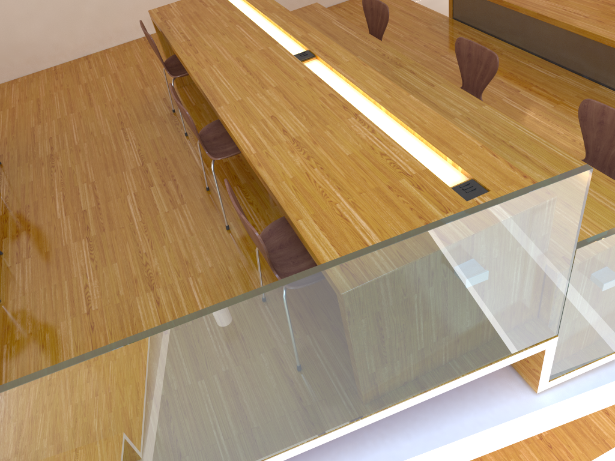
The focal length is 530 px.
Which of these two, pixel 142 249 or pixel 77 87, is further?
pixel 77 87

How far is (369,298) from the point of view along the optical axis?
150cm

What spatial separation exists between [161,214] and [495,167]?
6.19 feet

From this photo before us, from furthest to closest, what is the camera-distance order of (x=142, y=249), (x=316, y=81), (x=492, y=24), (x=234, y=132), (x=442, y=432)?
(x=492, y=24), (x=142, y=249), (x=316, y=81), (x=234, y=132), (x=442, y=432)

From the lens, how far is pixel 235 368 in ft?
4.89

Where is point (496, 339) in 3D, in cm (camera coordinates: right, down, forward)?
(66, 38, 186)

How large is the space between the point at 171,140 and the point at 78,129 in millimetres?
888

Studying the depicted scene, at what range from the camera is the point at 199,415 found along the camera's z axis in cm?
156

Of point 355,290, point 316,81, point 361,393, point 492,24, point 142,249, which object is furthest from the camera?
point 492,24

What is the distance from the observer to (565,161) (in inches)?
89.2

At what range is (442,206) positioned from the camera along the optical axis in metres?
1.72

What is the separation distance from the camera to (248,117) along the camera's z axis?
94.4 inches

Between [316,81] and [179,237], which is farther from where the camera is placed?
[179,237]

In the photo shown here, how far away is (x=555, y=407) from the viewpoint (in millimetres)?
2223

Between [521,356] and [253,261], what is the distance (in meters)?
1.26

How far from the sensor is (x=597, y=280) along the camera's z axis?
1840mm

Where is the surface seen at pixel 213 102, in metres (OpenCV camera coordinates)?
(-0.45, -0.62, 2.58)

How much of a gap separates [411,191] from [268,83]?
1142 mm

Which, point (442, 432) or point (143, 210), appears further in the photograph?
point (143, 210)

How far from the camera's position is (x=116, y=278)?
266 cm

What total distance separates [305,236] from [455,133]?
74 centimetres

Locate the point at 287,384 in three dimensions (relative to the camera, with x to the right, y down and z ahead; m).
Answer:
(-0.06, 0.47, 1.62)

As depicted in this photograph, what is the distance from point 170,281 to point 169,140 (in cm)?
139
